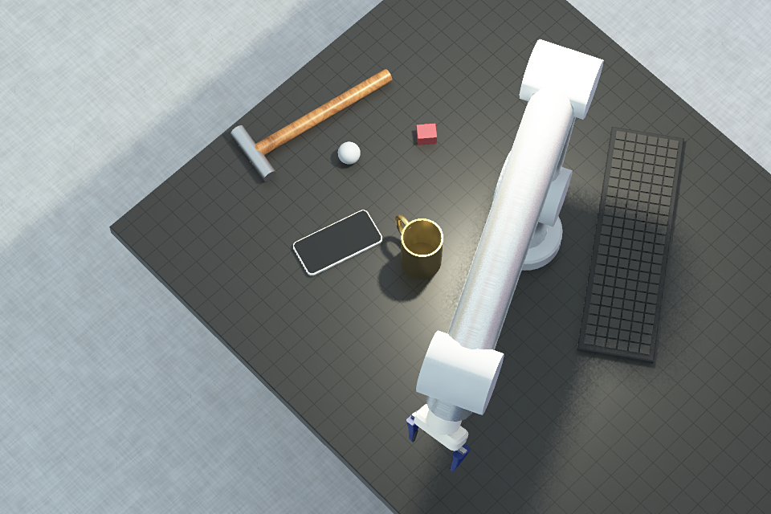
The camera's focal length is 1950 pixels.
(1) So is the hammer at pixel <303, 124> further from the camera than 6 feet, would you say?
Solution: yes
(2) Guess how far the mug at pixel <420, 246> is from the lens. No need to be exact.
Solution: 11 feet
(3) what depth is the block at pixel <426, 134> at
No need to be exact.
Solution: 11 feet
